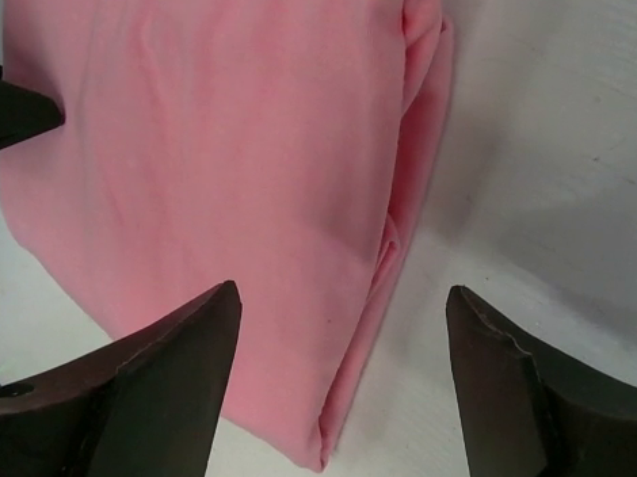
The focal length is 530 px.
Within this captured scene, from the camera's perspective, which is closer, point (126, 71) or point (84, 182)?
point (126, 71)

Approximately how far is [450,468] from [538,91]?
14.3 cm

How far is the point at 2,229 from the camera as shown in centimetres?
42.0

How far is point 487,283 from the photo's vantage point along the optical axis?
168 millimetres

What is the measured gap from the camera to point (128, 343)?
0.102 metres

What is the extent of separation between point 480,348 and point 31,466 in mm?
84

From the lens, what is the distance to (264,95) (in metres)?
0.170

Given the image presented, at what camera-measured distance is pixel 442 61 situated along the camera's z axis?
151mm

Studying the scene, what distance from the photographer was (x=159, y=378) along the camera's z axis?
9.5 centimetres

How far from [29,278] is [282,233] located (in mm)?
309

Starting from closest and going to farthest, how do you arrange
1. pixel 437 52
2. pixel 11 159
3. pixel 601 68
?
pixel 601 68, pixel 437 52, pixel 11 159

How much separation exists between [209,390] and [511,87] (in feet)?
0.370

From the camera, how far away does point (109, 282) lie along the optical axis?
265mm

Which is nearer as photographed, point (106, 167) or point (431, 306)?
point (431, 306)

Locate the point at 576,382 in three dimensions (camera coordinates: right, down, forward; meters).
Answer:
(0.040, 0.023, 0.080)

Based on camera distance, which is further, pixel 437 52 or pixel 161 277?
pixel 161 277

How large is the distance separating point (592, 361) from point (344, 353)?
0.084 meters

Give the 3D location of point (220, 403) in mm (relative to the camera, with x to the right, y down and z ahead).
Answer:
(-25, 42, 136)

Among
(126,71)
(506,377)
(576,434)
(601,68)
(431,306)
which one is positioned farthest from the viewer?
(126,71)

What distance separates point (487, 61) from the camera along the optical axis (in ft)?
0.480

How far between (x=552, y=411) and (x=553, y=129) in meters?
0.094

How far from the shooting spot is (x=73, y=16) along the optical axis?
0.229m

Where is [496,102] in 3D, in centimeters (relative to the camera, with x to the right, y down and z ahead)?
(5.1, -3.9, 14.8)
